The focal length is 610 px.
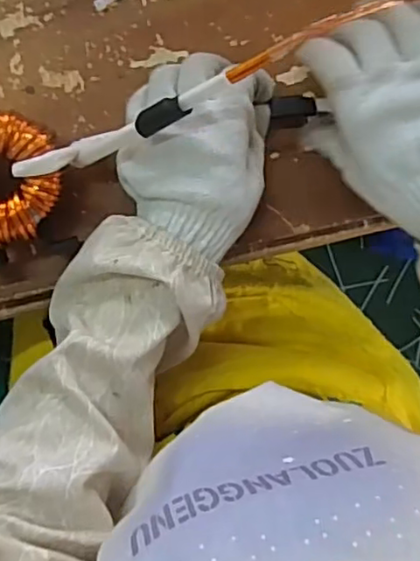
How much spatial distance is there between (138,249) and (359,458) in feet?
0.533

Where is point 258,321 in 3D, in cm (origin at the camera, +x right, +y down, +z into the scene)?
(4.1, 3.3, 52.8)

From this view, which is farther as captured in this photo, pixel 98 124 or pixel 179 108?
pixel 98 124

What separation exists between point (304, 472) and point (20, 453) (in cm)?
16.4

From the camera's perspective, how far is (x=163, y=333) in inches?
14.12

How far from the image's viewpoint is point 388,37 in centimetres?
33.9

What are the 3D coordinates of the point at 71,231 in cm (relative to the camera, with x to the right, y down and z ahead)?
(-9.2, -3.3, 40.8)

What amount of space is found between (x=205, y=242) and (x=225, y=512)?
15.8cm

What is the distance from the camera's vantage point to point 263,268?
0.581 metres

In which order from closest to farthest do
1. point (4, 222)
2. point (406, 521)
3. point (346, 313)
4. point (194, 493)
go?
point (406, 521)
point (194, 493)
point (4, 222)
point (346, 313)

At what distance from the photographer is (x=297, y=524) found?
0.250 m

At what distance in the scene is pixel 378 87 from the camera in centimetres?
33.1

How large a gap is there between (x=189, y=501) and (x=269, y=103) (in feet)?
0.813

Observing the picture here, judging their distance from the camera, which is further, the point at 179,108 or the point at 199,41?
the point at 199,41

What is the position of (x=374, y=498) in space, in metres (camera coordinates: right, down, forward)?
(0.065, 0.085, 0.254)

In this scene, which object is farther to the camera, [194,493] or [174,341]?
[174,341]

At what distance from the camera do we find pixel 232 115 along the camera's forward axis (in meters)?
0.356

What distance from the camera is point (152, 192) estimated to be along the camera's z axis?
36.9 centimetres

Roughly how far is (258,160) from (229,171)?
3.6 cm

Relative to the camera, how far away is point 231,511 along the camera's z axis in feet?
0.840

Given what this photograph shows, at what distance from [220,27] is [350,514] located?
308 millimetres

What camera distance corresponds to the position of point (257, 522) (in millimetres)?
251

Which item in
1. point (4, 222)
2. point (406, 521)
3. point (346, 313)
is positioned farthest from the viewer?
point (346, 313)
